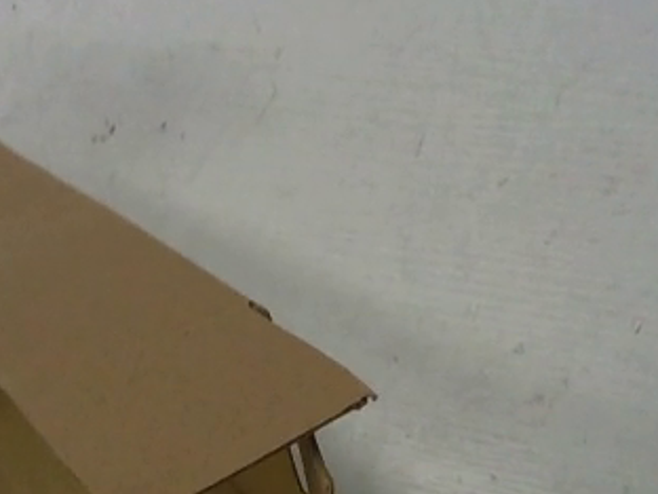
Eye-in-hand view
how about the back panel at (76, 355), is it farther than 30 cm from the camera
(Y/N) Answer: N
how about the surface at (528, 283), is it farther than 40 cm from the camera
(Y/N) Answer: N
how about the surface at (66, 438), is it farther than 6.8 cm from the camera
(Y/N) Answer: Y
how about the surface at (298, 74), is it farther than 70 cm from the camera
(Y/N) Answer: N
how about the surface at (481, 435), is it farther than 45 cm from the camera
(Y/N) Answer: N
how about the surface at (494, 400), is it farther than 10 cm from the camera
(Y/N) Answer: Y
